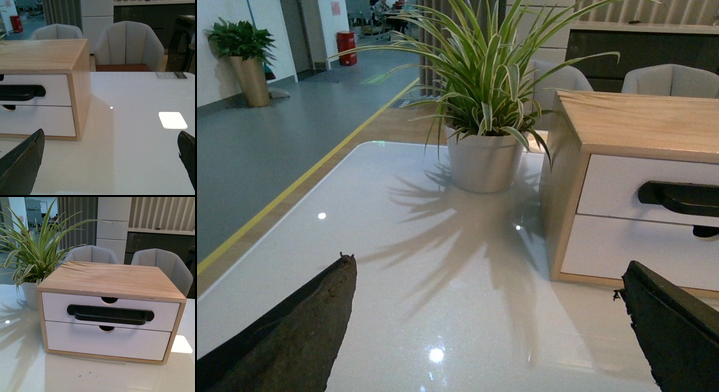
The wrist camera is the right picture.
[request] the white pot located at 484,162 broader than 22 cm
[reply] no
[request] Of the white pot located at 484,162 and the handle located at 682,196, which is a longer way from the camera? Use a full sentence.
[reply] In this photo, of the white pot located at 484,162 and the handle located at 682,196, the more distant one is the white pot.
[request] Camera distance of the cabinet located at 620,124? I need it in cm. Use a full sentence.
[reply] The camera is separated from the cabinet located at 620,124 by 41.9 cm.
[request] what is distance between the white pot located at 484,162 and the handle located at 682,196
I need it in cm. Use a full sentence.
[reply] Measured point to point, the white pot located at 484,162 and the handle located at 682,196 are 34.5 cm apart.
